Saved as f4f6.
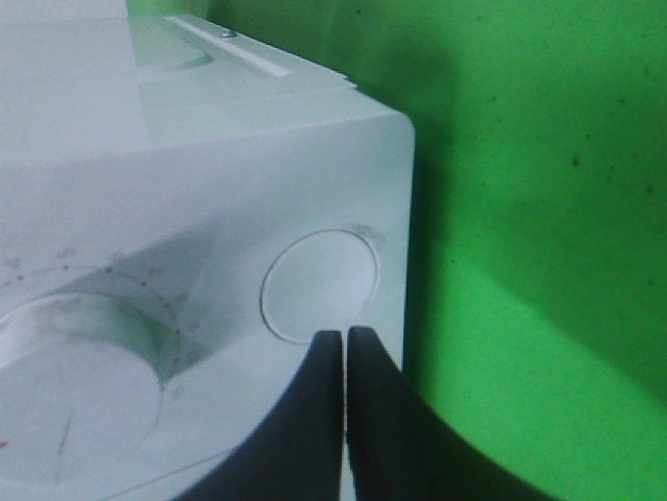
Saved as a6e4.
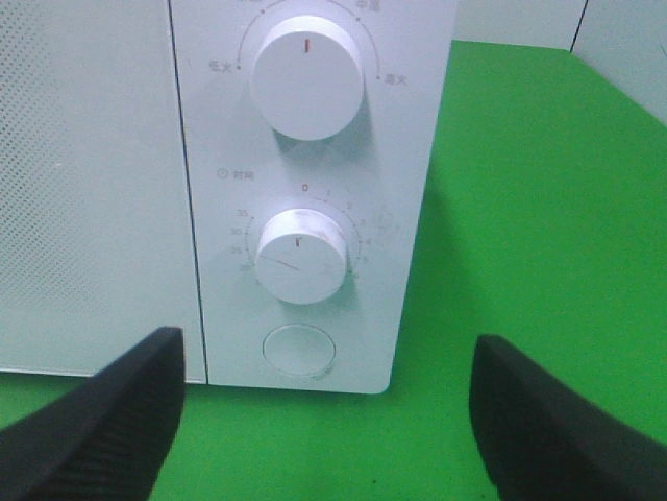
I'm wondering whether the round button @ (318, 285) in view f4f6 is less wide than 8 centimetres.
yep
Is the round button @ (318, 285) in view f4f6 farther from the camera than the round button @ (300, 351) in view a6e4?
nope
